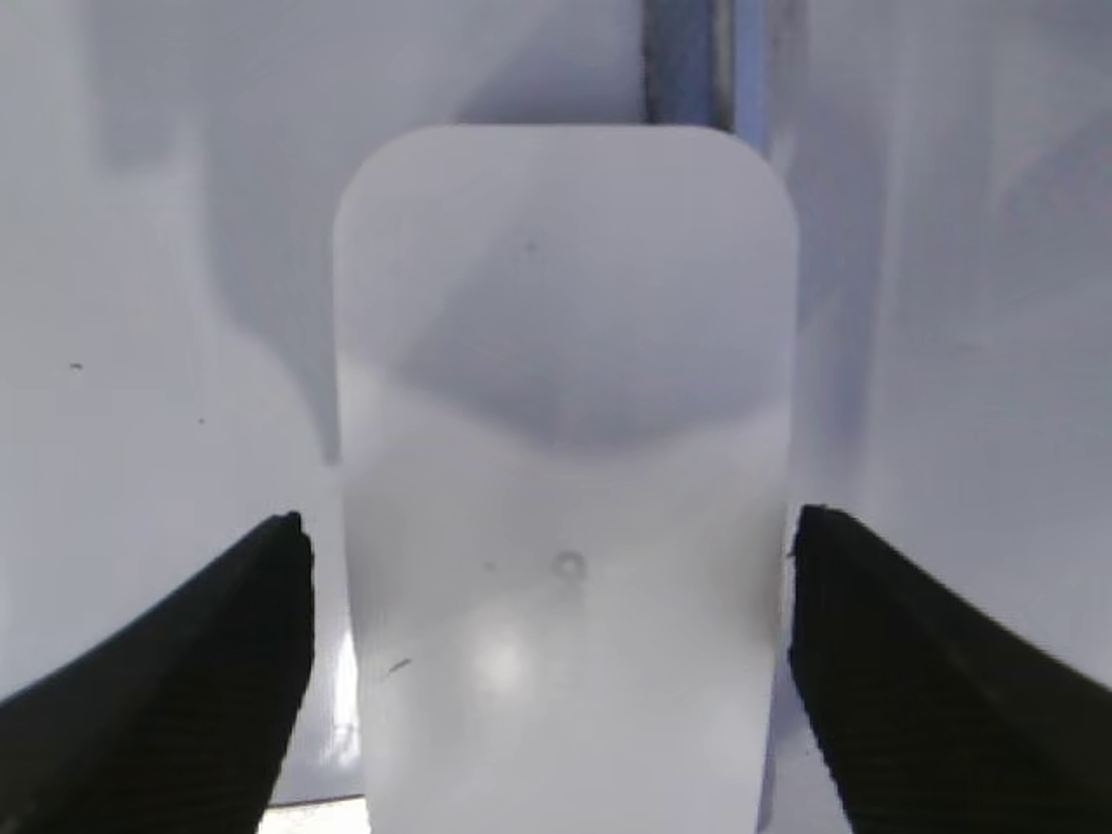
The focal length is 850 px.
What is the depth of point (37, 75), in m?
0.127
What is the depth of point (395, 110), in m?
0.133
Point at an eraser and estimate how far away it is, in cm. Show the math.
Position in the image: (563, 450)
Opposite edges: (344, 479), (786, 479)
Apparent span = 786 - 344 = 442 px
True span ≈ 6.1 cm
Distance from the camera = focal length * true span / apparent span = 850 * 6.1 / 442 = 11.7 cm
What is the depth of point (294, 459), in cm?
14.9
